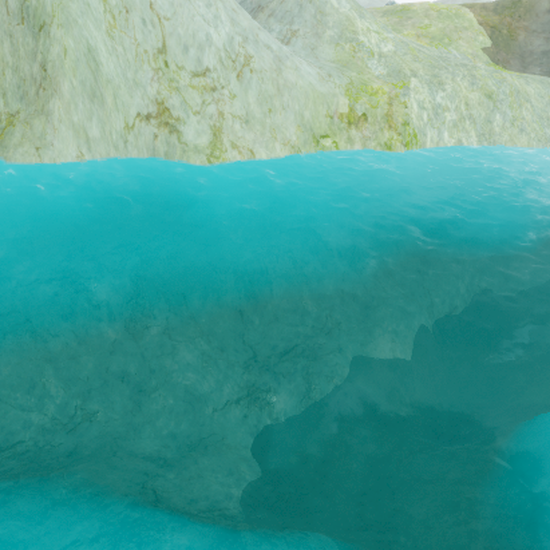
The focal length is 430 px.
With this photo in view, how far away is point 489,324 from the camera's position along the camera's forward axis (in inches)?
969

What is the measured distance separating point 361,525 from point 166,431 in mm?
8228

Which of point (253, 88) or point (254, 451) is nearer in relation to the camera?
point (254, 451)

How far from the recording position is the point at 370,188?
24604 millimetres

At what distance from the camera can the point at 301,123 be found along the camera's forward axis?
80.4 feet

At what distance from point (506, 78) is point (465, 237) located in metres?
14.5

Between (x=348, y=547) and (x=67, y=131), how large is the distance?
19681 mm

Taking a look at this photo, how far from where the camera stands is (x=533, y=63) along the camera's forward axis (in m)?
37.6

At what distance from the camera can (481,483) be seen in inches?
495

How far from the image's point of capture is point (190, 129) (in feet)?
72.0

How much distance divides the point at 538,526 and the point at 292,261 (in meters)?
14.1

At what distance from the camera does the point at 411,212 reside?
977 inches

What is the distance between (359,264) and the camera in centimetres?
2210

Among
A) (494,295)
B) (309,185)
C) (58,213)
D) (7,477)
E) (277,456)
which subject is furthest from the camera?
(494,295)

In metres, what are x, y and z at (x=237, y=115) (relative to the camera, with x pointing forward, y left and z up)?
(23.09, 1.75, 8.09)

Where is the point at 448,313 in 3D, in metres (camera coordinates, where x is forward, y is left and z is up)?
(24.04, -10.31, -2.30)

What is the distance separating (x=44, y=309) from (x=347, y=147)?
17.5 m

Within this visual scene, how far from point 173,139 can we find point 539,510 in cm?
2079

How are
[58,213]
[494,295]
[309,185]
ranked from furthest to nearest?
[494,295] > [309,185] > [58,213]

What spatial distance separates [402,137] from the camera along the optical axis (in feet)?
85.1

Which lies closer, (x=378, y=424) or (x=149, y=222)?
(x=378, y=424)

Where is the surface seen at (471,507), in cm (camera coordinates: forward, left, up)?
(1204, -606, -718)

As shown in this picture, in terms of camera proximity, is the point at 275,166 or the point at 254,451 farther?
the point at 275,166
